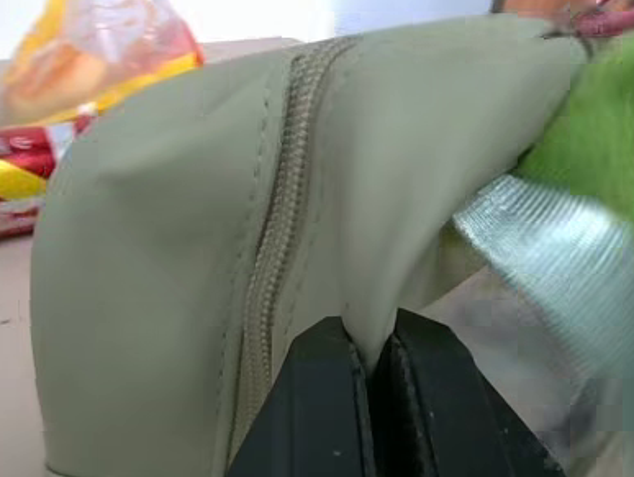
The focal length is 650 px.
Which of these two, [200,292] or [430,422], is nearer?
[430,422]

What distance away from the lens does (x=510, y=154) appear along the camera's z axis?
4.20 inches

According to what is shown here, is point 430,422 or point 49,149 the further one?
point 49,149

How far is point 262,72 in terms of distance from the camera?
0.119 meters

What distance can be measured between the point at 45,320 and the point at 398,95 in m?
0.082

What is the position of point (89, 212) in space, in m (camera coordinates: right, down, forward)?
(-0.043, -0.005, 0.123)

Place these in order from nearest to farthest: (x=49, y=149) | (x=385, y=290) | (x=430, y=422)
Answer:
(x=430, y=422), (x=385, y=290), (x=49, y=149)

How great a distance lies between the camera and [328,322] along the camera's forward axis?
9.9cm

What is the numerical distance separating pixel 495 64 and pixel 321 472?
0.076 m

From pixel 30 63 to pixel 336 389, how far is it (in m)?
0.444

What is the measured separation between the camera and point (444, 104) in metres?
0.104

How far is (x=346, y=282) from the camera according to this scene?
96 mm

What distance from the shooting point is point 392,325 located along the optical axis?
3.54 inches

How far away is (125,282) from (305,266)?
3.8cm

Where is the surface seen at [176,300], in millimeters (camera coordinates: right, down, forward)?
(-27, 12, 123)

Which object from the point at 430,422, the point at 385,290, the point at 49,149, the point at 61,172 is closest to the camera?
the point at 430,422

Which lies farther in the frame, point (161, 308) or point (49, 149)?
point (49, 149)

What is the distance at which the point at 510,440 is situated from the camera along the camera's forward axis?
0.065 metres

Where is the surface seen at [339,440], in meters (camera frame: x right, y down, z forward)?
(0.002, 0.021, 0.065)

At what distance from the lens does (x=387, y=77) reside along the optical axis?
0.354ft

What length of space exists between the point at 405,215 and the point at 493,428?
0.118ft

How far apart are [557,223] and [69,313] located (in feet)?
0.302

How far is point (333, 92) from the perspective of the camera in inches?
4.29
